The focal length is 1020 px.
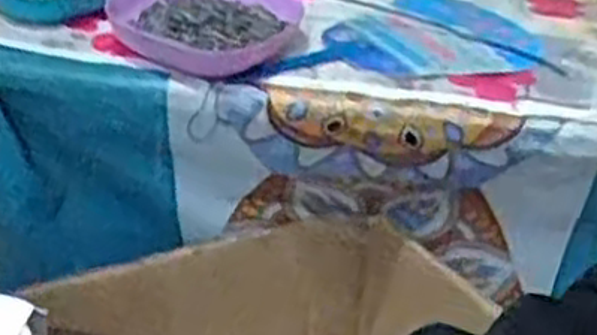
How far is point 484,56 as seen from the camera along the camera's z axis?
81.6cm

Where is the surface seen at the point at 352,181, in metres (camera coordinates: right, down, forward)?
(0.042, 0.012, 0.817)

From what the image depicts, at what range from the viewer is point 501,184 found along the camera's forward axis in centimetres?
79.2

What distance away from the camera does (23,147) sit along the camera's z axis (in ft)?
2.677

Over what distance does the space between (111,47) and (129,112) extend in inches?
2.25

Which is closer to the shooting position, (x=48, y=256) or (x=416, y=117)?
(x=416, y=117)

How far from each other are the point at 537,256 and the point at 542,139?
0.125 m

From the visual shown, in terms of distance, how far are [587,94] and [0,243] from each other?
502 mm

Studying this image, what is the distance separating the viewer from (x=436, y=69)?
0.792m

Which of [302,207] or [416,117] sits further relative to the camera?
[302,207]

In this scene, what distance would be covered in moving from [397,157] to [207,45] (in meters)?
0.167

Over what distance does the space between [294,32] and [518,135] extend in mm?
193

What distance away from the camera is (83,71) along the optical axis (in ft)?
2.521

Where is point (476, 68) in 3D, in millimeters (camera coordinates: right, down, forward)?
(135, -75, 805)

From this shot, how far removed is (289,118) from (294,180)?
0.071 meters

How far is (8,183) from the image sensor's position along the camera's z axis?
842 mm

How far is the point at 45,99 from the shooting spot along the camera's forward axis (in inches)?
30.49

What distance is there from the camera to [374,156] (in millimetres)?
787

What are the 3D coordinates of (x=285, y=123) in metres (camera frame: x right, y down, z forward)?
(-0.011, -0.033, 0.770)

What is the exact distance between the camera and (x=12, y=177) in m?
0.837

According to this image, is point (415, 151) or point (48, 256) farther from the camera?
point (48, 256)
